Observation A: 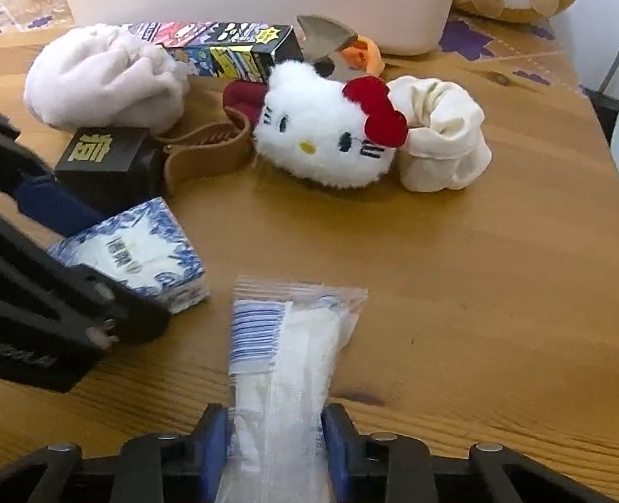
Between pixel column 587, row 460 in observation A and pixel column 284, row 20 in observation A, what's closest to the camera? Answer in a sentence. Pixel column 587, row 460 in observation A is closer to the camera.
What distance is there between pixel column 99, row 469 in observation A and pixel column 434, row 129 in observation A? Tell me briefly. Estimated: 20.8 cm.
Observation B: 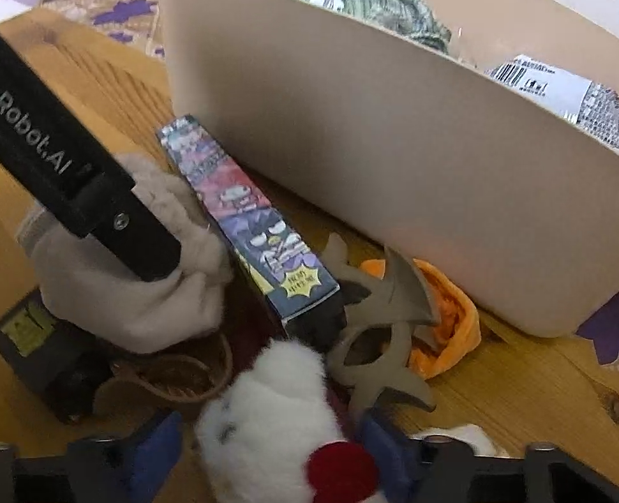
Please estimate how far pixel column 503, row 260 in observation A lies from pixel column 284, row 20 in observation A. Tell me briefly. Around 22.4 cm, point to point.
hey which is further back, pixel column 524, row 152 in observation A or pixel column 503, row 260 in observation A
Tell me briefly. pixel column 524, row 152 in observation A
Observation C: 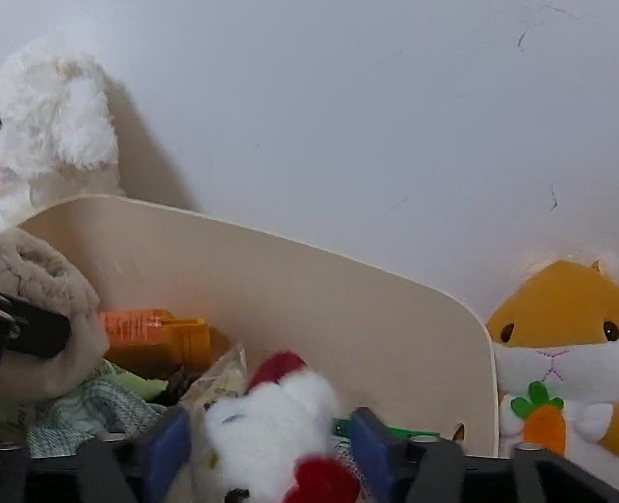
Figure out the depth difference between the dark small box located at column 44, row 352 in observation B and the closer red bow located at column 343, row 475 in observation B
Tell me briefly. Looks like 5.0 cm.
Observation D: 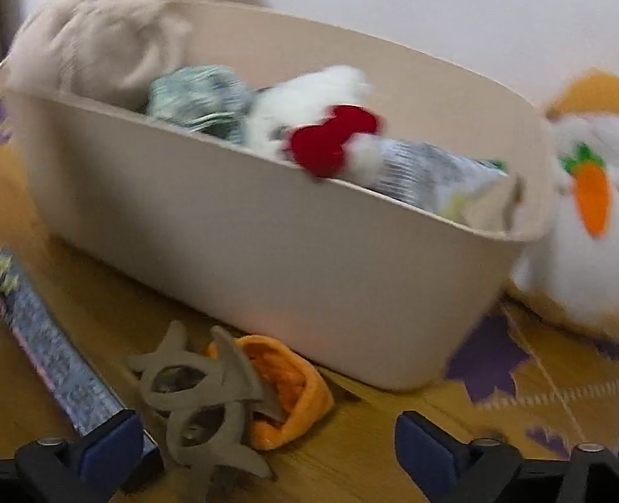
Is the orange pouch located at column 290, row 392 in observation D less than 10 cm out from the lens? no
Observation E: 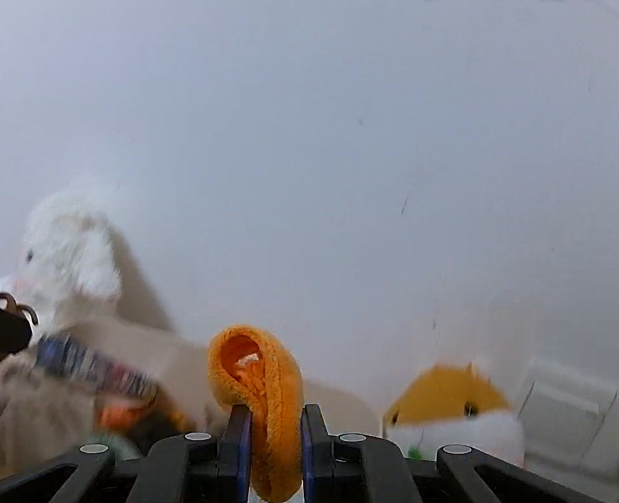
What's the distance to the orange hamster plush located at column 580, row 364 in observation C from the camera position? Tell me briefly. It's 22.4 cm away.
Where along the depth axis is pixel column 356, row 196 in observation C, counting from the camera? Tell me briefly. About 34.3 cm from the camera.
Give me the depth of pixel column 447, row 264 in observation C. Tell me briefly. Maybe 33.5 cm.
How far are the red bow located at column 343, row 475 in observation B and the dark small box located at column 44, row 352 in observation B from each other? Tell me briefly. 13.0 cm or so.
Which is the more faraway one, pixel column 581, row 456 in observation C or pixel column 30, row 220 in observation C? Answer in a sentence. Pixel column 30, row 220 in observation C is the more distant one.
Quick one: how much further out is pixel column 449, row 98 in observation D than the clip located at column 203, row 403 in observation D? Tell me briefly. Something like 14.0 cm.
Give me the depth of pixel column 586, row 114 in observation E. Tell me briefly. That's 32.8 cm.
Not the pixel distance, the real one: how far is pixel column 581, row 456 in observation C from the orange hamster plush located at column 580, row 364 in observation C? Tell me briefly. I get 5.2 cm.
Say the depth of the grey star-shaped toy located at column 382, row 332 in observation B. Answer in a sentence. The camera is 20.3 cm from the grey star-shaped toy located at column 382, row 332 in observation B.
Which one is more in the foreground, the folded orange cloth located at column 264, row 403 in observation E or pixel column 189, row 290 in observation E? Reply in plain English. Going with the folded orange cloth located at column 264, row 403 in observation E.
